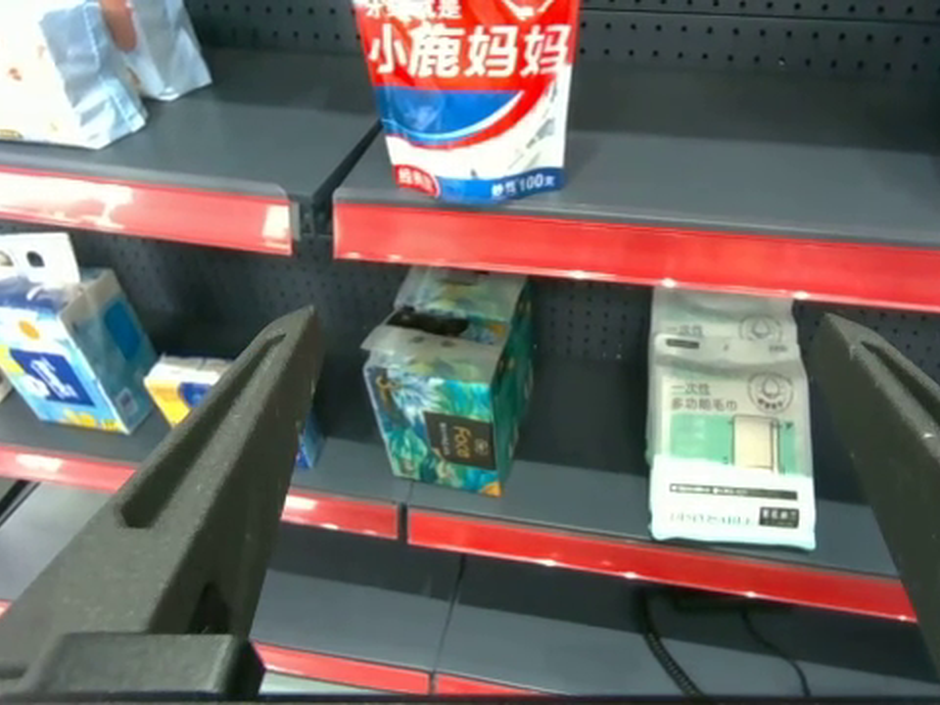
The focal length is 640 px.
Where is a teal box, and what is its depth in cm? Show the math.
Pixel: (65, 341)
Endpoints: (27, 280), (128, 431)
Span in pixels = √((128 - 27)² + (431 - 280)²) = 182 px
Actual span ≈ 20.0 cm
Depth = focal length · actual span / span in pixels = 640 · 20.0 / 182 = 70.3 cm
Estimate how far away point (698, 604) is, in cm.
101.4
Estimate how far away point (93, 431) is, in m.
0.78
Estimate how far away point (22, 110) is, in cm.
48.9
